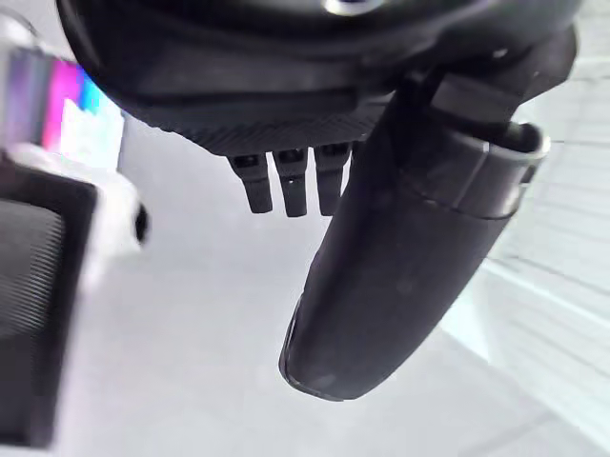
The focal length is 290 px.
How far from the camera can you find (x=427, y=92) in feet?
0.16

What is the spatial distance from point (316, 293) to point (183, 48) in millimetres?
59

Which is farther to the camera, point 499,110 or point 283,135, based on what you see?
point 283,135

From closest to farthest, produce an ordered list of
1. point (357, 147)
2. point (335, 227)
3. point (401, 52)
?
1. point (401, 52)
2. point (335, 227)
3. point (357, 147)

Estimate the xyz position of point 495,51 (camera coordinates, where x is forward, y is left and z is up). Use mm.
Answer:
(45, -27, 29)

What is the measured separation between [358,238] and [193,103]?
46 mm

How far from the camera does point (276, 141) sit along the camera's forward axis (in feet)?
0.30

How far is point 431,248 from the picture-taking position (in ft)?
0.19

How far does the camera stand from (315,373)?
81 millimetres

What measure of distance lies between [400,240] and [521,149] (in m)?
0.03

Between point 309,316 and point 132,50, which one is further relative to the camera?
point 309,316

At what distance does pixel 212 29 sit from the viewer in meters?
0.05

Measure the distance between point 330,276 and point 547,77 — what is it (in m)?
0.06

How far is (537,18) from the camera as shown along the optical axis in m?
0.04

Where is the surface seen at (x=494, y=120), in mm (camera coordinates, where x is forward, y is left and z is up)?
(48, -29, 20)

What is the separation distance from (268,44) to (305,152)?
8.1 cm

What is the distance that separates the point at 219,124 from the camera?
0.07 m

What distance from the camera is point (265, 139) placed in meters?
0.09

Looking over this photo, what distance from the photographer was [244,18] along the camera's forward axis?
47 mm

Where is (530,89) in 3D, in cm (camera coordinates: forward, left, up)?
(4.9, -3.6, 2.5)

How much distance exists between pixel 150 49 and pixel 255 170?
99 millimetres

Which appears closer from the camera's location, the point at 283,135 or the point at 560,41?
the point at 560,41

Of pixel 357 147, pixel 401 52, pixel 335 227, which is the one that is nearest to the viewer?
pixel 401 52
